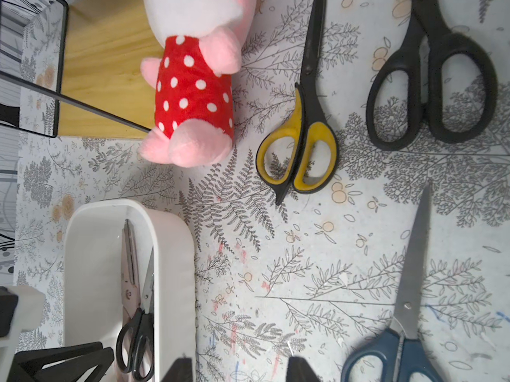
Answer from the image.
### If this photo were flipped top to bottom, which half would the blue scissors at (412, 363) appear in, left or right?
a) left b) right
b

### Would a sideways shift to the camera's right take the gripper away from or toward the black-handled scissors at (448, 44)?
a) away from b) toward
b

